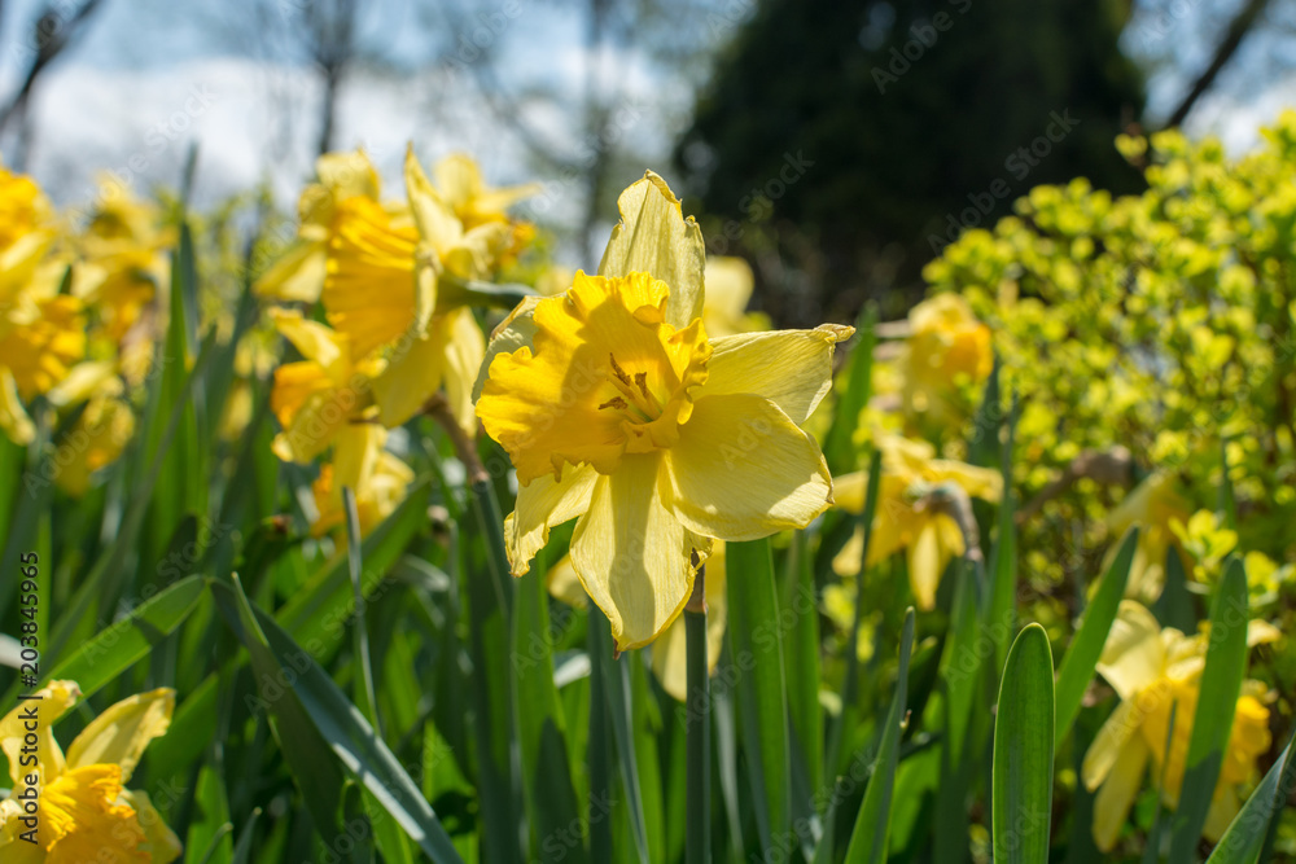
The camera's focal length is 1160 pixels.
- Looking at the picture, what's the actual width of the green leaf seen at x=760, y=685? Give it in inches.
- around 0.5 inches
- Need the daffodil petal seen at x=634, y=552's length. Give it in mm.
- around 37 millimetres
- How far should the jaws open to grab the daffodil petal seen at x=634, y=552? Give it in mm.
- around 24 millimetres
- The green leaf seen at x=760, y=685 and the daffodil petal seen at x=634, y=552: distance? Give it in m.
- around 0.074 metres
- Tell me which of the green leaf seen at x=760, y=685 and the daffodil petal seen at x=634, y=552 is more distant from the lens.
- the green leaf
